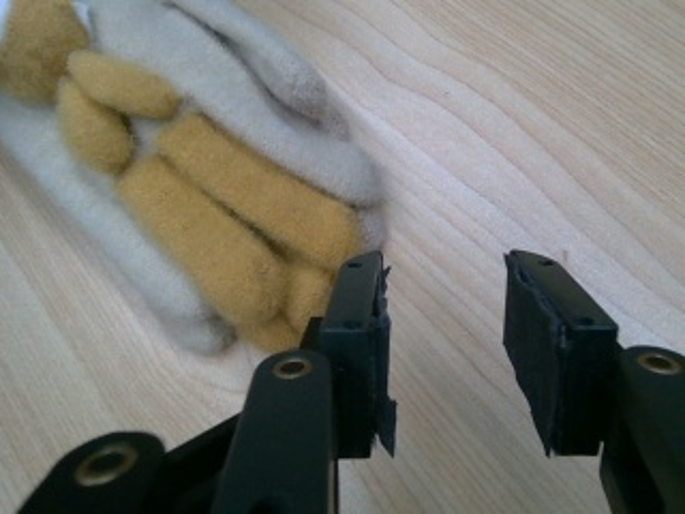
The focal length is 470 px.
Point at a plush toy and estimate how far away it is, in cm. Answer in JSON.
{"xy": [153, 103], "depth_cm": 13.3}
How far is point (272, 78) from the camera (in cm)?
14.4
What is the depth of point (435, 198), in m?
0.162
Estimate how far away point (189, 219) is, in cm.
13.5
